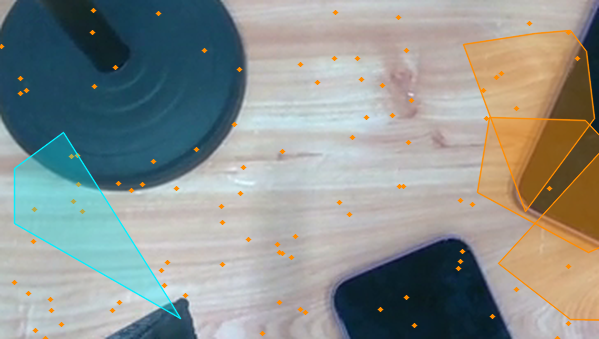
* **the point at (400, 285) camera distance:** 32 centimetres.
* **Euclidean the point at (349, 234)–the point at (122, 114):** 11 centimetres.
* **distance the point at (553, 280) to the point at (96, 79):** 23 centimetres.
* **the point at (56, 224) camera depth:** 34 centimetres.
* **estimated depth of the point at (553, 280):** 32 centimetres.
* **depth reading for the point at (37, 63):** 34 centimetres.
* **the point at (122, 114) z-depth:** 33 centimetres.
